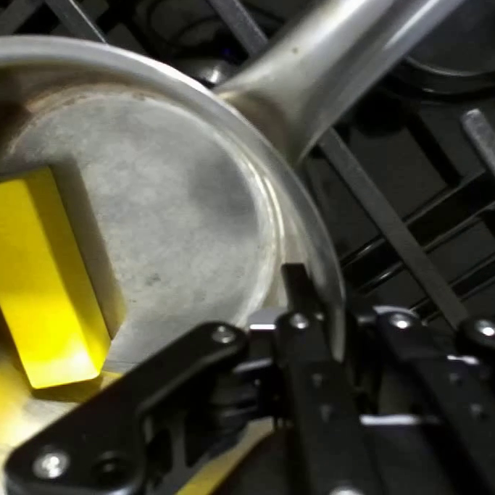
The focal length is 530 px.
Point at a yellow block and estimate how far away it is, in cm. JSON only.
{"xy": [11, 209], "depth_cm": 19.6}
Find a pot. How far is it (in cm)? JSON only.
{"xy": [166, 153], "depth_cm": 21.1}
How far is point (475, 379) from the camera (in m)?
0.098
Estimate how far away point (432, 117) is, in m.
0.251
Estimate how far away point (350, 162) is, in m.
0.222
